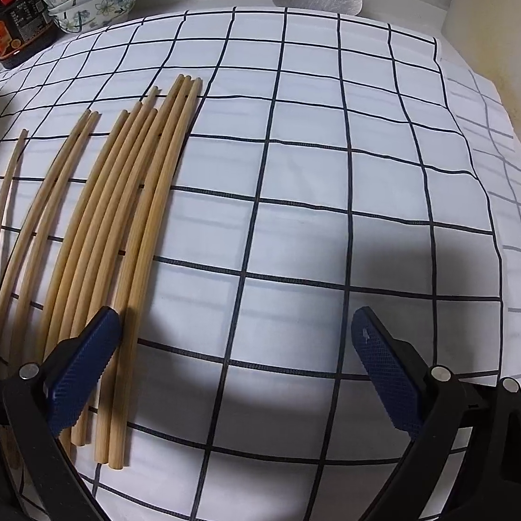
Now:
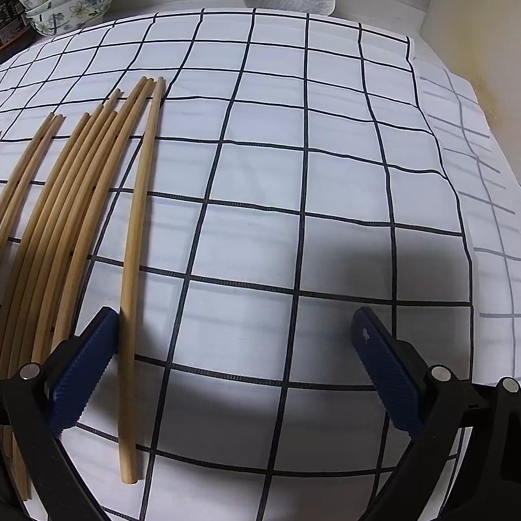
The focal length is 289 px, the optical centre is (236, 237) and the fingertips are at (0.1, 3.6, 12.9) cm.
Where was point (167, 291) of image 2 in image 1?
[223, 288]
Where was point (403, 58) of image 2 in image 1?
[431, 59]
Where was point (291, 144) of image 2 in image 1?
[334, 145]
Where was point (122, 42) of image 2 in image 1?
[153, 39]
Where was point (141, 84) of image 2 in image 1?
[179, 82]
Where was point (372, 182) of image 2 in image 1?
[411, 182]
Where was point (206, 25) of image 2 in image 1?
[239, 24]
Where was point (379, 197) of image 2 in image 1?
[418, 197]
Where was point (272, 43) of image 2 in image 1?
[306, 43]
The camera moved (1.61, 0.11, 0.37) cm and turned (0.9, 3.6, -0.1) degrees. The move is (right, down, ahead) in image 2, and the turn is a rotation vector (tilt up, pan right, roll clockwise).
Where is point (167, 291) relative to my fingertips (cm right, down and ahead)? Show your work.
Match in image 1: (223, 288)
Lens distortion: small
Corrected for the turn = (223, 288) rotated by (-0.9, -3.6, 0.1) degrees = (205, 293)
Disparity in x = 205 − 167 = 38 px
Pixels from centre = 205 − 236 = -31 px
Depth = (focal length × move right − pixels from centre × move ahead) / disparity = (289 × 1.61 − (-31) × 0.37) / 38 = (465.29 − (-11.47)) / 38 = 476.76 / 38 = 12.5 cm
Right of the camera = (x − centre x) × depth / focal length = (167 − 236) × 12.5 / 289 = -3.0 cm
Down from the camera = (y − centre y) × depth / focal length = (291 − 237) × 12.5 / 289 = 2.3 cm
Offset = (right, down, depth) − fingertips = (-3.0, 2.3, 12.5) − (0.1, 3.6, 12.9) = (-3.1, -1.3, -0.4) cm
Between the fingers? maybe
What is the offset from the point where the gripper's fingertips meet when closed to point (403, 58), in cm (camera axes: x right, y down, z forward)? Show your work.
Match in image 1: (431, 59)
Lens distortion: too large to triangulate
Estimated depth ≈ 18.5 cm
Right of the camera ≈ 14.7 cm
Down from the camera ≈ -15.7 cm
Offset = (right, down, depth) − fingertips = (14.7, -15.7, 18.5) − (0.1, 3.6, 12.9) = (14.6, -19.3, 5.6) cm
Between the fingers? no
